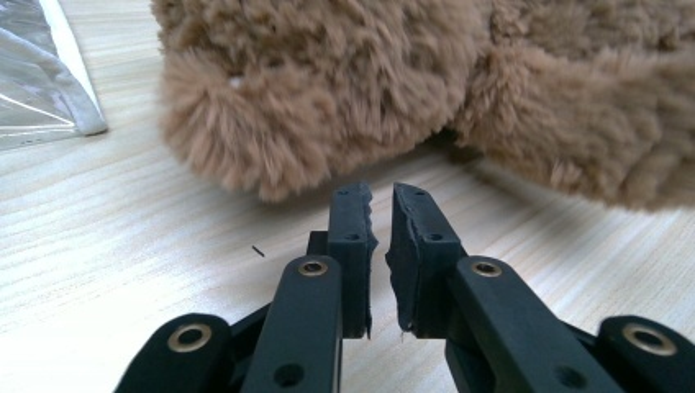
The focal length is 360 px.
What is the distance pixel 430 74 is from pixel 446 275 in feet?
0.304

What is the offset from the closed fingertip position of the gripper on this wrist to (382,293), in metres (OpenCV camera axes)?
(0.003, 0.029, 0.017)

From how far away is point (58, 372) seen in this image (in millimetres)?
99

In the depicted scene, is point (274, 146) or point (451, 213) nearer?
point (274, 146)

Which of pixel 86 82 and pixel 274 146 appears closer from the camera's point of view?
pixel 274 146

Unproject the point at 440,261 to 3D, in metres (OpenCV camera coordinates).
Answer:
(0.020, 0.014, 0.074)

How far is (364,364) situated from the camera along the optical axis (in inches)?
4.41

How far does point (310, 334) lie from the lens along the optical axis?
5.3cm

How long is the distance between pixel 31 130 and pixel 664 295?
0.946 ft

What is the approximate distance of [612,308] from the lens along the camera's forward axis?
140 mm

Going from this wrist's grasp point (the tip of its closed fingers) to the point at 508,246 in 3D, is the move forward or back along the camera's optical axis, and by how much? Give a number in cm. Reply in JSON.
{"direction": "forward", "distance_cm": 4.3}

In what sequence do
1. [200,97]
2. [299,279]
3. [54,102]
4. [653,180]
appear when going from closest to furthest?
[299,279] → [200,97] → [653,180] → [54,102]

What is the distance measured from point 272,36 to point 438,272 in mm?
89

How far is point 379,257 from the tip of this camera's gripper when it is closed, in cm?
2.5

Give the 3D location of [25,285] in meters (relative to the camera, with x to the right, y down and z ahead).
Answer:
(-0.103, 0.029, 0.113)

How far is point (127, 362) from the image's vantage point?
4.04 inches

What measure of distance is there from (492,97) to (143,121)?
0.549 ft

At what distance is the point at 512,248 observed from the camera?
15.5 cm

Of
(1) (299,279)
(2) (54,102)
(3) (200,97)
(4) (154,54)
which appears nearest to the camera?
(1) (299,279)

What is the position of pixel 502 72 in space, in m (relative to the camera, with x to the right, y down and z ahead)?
(0.067, -0.053, 0.151)

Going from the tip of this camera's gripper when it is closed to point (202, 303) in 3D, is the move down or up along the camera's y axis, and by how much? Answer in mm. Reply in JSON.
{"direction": "down", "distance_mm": 29}

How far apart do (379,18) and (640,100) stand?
10.1 cm

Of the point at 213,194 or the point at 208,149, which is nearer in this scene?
the point at 208,149

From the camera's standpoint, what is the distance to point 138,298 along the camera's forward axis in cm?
11.6

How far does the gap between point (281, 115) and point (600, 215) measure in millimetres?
167

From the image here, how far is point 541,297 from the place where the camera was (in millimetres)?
140

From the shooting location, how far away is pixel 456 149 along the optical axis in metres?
0.199
